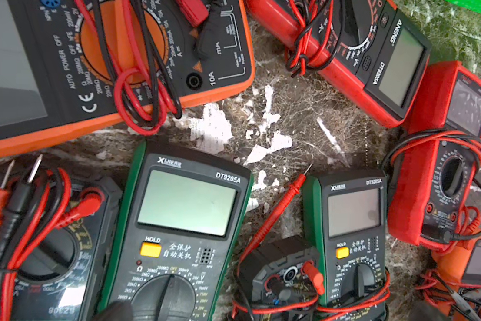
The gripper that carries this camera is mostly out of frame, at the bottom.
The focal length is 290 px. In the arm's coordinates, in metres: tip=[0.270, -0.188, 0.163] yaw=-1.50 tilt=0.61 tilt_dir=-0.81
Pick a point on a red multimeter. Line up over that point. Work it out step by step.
Red multimeter: at (374, 71)
Going straight down, the gripper lands at: (185, 215)
Error right in the picture ≈ 0.160 m
Error up in the picture ≈ 0.102 m
Picture right, in the arm's axes = (cos(yaw), sin(yaw)) = (cos(-1.50), sin(-1.50)) = (0.071, -0.997)
Picture up, in the arm's axes = (-sin(yaw), cos(yaw)) = (0.997, 0.071)
Move = error right × picture right + error up × picture up = 0.160 × (0.071, -0.997) + 0.102 × (0.997, 0.071) = (0.113, -0.152) m
Goal = tip + move = (0.270, -0.188) + (0.113, -0.152) = (0.383, -0.340) m
Distance to move = √(0.113² + (-0.152)²) = 0.189 m
Lined up already (within 0.02 m)? 0.189 ≥ 0.02, so no
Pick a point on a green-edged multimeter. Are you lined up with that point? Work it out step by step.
Green-edged multimeter: at (186, 194)
Going straight down, the gripper lands at: (185, 215)
Error right in the picture ≈ 0.000 m
Error up in the picture ≈ 0.014 m
Picture right, in the arm's axes = (cos(yaw), sin(yaw)) = (cos(-1.50), sin(-1.50)) = (0.071, -0.997)
Picture up, in the arm's axes = (-sin(yaw), cos(yaw)) = (0.997, 0.071)
Move = error right × picture right + error up × picture up = 0.000 × (0.071, -0.997) + 0.014 × (0.997, 0.071) = (0.014, 0.001) m
Goal = tip + move = (0.270, -0.188) + (0.014, 0.001) = (0.284, -0.187) m
Distance to move = √(0.014² + 0.001²) = 0.014 m
Lined up (within 0.02 m)? 0.014 < 0.02, so yes
